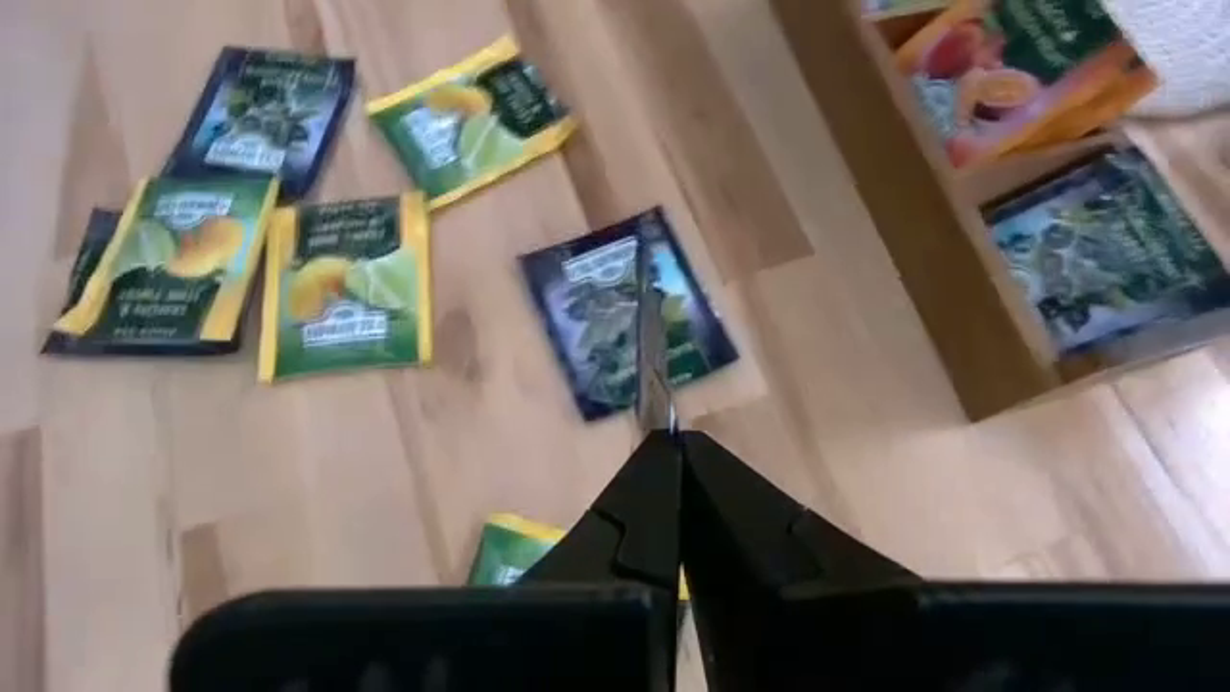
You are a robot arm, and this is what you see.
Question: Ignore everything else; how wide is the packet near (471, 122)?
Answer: around 7.3 cm

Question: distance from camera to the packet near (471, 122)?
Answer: around 27.6 cm

